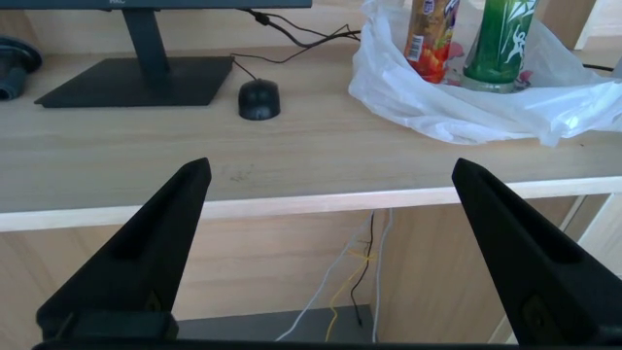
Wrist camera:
1. Sliding the mouse at (258, 97) toward the bottle at (493, 64)? Push it left or right, as the camera sees it?
right
2. Scanning the image from left to right, is the bottle at (493, 64) passed before the mouse at (258, 97)?
no
3. From which side should air be blown at the bag at (567, 105) to move it toward the photo's middle, right or left?
right
4. Would a person facing the camera need to reach to their left to get the bag at (567, 105)?
yes
